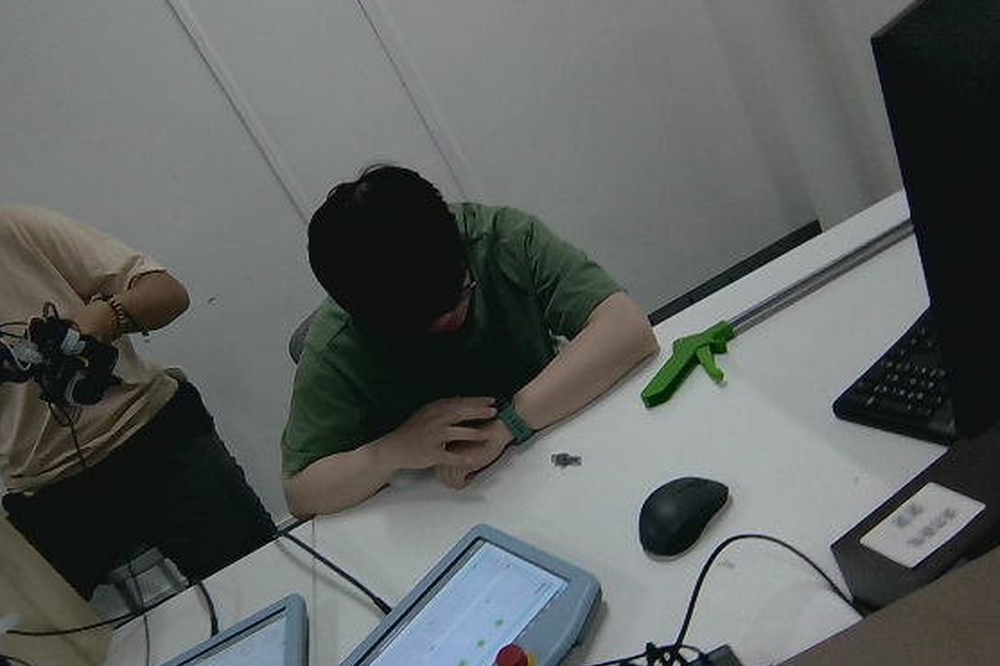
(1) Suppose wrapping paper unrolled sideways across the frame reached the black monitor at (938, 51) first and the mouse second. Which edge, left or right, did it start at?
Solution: right
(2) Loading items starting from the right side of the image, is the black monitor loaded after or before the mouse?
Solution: before
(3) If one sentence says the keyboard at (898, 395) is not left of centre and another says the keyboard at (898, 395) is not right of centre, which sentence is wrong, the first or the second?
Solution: the second
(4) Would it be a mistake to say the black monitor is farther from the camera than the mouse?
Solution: yes
